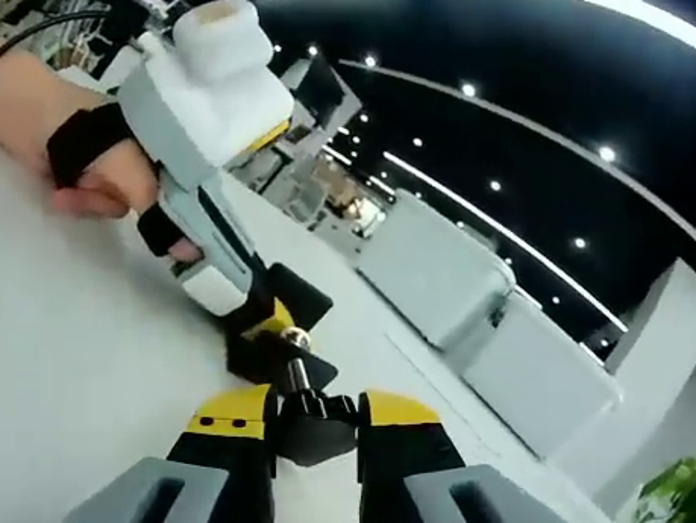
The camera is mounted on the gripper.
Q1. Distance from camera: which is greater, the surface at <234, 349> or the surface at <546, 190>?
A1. surface at <546, 190>

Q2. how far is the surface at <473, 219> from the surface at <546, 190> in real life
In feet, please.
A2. 4.9

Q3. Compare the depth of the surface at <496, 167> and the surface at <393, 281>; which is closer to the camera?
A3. surface at <393, 281>

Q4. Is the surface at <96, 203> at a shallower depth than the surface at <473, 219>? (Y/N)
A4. Y.

